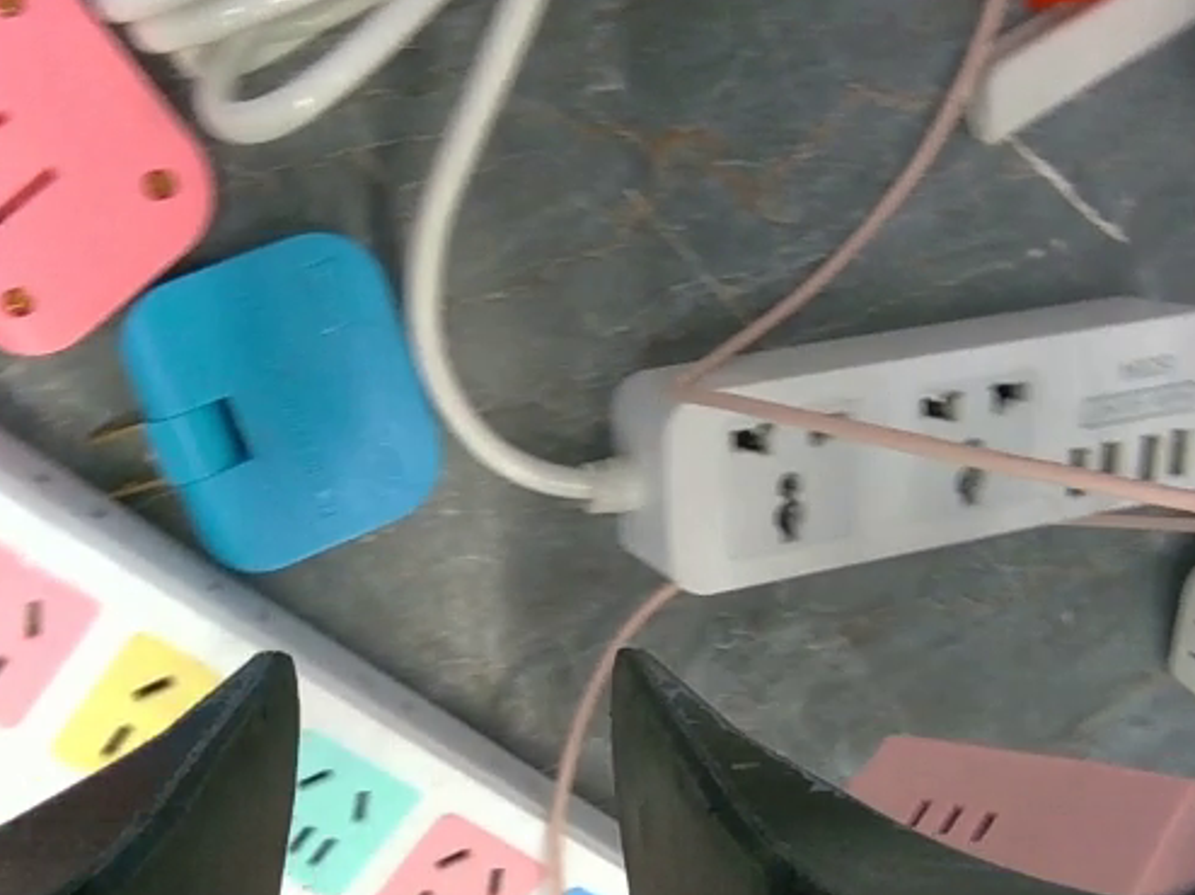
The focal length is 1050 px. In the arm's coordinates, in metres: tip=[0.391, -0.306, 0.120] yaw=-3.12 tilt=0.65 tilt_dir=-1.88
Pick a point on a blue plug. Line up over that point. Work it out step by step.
Blue plug: pixel (281, 400)
Going straight down, the gripper lands at: (355, 526)
Gap right in the picture ~ -0.015 m
Gap up in the picture ~ 0.029 m
Picture right, in the arm's axes = (cos(yaw), sin(yaw)) = (cos(-3.12), sin(-3.12)) = (-1.000, -0.022)
Picture up, in the arm's axes = (-sin(yaw), cos(yaw)) = (0.022, -1.000)
Move = gap right * picture right + gap up * picture up = -0.015 * (-1.000, -0.022) + 0.029 * (0.022, -1.000) = (0.016, -0.029) m
New position = tip + move = (0.391, -0.306) + (0.016, -0.029) = (0.407, -0.335) m
Distance to move = sqrt(0.016**2 + (-0.029)**2) = 0.033 m
Already lined up (within 0.02 m)? 0.033 >= 0.02, so no
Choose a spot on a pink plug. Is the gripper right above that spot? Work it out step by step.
Pink plug: pixel (3, 143)
Going straight down, the gripper lands at: (355, 526)
Gap right in the picture ~ -0.064 m
Gap up in the picture ~ 0.079 m
Picture right, in the arm's axes = (cos(yaw), sin(yaw)) = (cos(-3.12), sin(-3.12)) = (-1.000, -0.022)
Picture up, in the arm's axes = (-sin(yaw), cos(yaw)) = (0.022, -1.000)
Move = gap right * picture right + gap up * picture up = -0.064 * (-1.000, -0.022) + 0.079 * (0.022, -1.000) = (0.066, -0.078) m
New position = tip + move = (0.391, -0.306) + (0.066, -0.078) = (0.457, -0.384) m
Distance to move = sqrt(0.066**2 + (-0.078)**2) = 0.102 m
Lined up (within 0.02 m)? 0.102 >= 0.02, so no
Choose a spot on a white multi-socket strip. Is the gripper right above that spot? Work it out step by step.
White multi-socket strip: pixel (879, 501)
Going straight down, the gripper lands at: (355, 526)
Gap right in the picture ~ 0.124 m
Gap up in the picture ~ 0.001 m
Picture right, in the arm's axes = (cos(yaw), sin(yaw)) = (cos(-3.12), sin(-3.12)) = (-1.000, -0.022)
Picture up, in the arm's axes = (-sin(yaw), cos(yaw)) = (0.022, -1.000)
Move = gap right * picture right + gap up * picture up = 0.124 * (-1.000, -0.022) + 0.001 * (0.022, -1.000) = (-0.124, -0.004) m
New position = tip + move = (0.391, -0.306) + (-0.124, -0.004) = (0.267, -0.310) m
Distance to move = sqrt((-0.124)**2 + (-0.004)**2) = 0.124 m
Lined up (within 0.02 m)? 0.124 >= 0.02, so no
